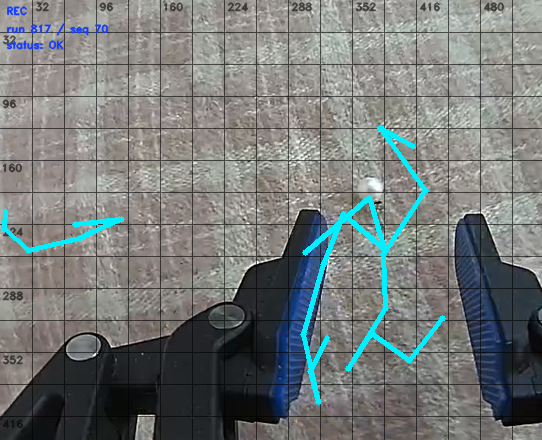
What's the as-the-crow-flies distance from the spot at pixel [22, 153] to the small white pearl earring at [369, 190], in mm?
137
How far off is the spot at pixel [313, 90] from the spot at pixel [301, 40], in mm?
23
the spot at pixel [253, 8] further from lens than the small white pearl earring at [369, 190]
yes
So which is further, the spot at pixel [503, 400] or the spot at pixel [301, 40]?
spot at pixel [301, 40]
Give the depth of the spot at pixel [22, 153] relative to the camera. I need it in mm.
177
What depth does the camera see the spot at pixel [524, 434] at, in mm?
133
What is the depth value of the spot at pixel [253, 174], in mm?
164
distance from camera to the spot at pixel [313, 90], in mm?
169
